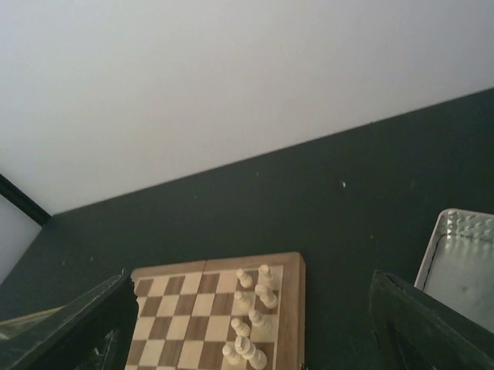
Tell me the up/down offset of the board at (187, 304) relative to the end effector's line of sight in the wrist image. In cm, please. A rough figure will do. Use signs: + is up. -25
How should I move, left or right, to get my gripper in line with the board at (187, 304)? left
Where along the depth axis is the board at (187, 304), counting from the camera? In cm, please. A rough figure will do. 41
